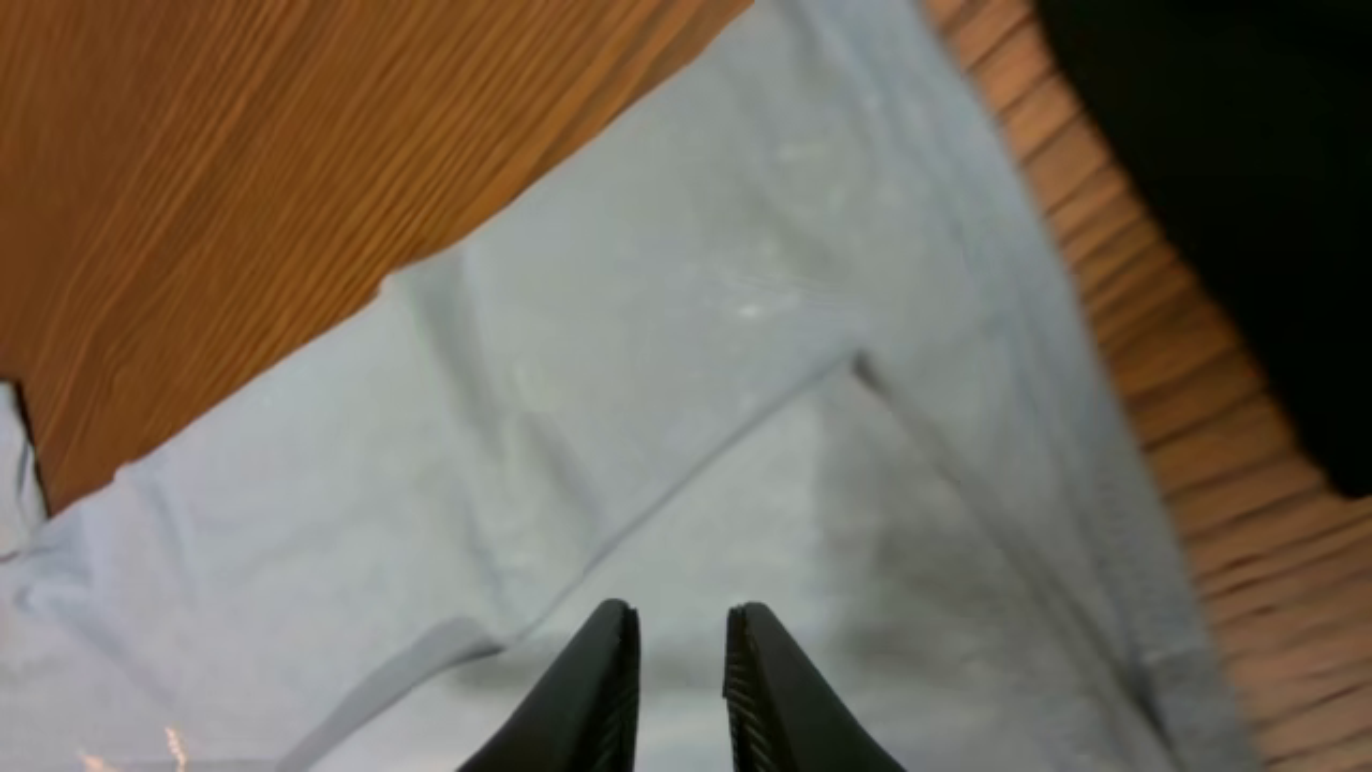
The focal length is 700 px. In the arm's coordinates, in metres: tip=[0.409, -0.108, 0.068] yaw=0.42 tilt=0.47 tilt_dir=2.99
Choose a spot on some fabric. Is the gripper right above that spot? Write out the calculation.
Fabric: at (732, 389)
Spot straight below the gripper: (806, 482)
Gap right in the image: about -0.019 m
Gap up in the image: about 0.021 m
Image right, in the arm's axes = (cos(yaw), sin(yaw)) = (cos(0.42), sin(0.42)) = (0.913, 0.408)
Image up, in the arm's axes = (-sin(yaw), cos(yaw)) = (-0.408, 0.913)
Move = gap right * image right + gap up * image up = -0.019 * (0.913, 0.408) + 0.021 * (-0.408, 0.913) = (-0.026, 0.011) m
New position = tip + move = (0.409, -0.108) + (-0.026, 0.011) = (0.383, -0.097) m
Length of the move = sqrt((-0.026)^2 + 0.011^2) = 0.028 m
Lined up (within 0.02 m)? 0.028 >= 0.02, so no
